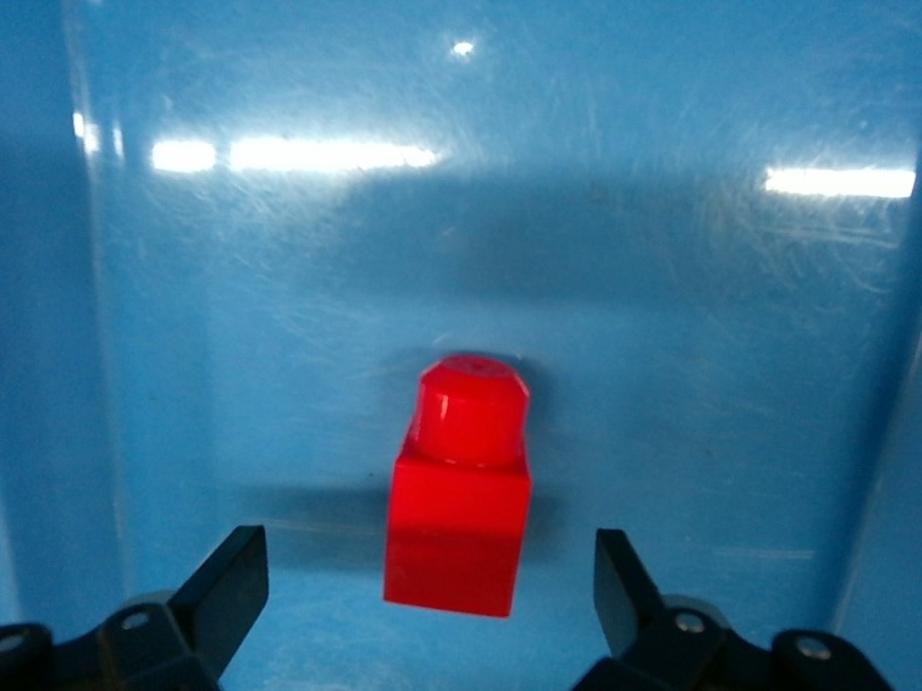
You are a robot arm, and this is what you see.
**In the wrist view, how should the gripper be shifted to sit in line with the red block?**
right 1.0 cm, up 3.7 cm

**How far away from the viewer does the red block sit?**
around 12.3 cm

